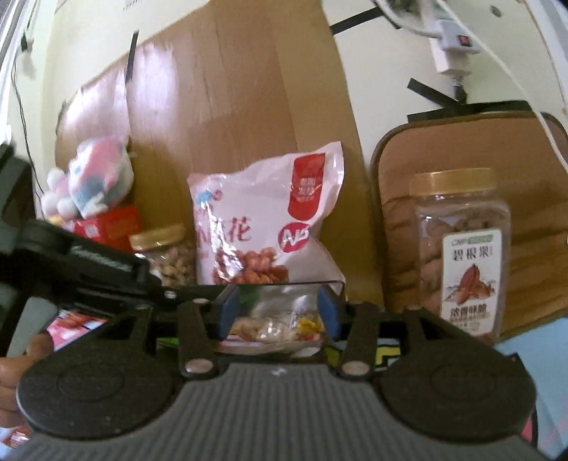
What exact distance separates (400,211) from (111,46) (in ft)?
2.266

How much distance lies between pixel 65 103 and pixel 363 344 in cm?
85.0

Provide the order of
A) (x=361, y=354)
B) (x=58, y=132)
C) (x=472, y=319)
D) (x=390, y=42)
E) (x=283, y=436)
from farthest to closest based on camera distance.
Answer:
(x=58, y=132)
(x=390, y=42)
(x=472, y=319)
(x=361, y=354)
(x=283, y=436)

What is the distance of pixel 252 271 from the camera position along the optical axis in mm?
296

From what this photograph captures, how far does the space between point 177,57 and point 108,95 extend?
205mm

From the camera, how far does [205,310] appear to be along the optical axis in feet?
0.301

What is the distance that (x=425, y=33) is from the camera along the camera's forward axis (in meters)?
0.210

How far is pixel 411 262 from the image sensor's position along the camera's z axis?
0.318 meters

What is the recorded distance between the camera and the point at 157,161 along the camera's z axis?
1.428ft

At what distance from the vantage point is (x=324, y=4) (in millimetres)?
293

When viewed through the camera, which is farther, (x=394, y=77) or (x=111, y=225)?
(x=111, y=225)

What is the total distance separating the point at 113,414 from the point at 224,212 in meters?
0.312

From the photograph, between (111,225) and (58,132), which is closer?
(111,225)

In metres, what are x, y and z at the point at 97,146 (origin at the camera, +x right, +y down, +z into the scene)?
(-0.324, -0.147, 0.384)

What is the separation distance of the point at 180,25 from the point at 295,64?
0.248 m

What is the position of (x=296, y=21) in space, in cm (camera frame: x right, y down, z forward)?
(3.0, -30.9, 30.8)

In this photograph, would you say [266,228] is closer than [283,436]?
No

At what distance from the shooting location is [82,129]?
19.05 inches

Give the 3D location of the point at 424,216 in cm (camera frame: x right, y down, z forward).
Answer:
(12.0, -0.9, 19.2)

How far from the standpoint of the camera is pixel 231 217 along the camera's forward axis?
1.093 feet

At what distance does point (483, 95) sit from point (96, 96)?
754 mm

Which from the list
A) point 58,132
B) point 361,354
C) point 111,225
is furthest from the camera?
point 58,132

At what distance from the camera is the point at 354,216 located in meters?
0.348
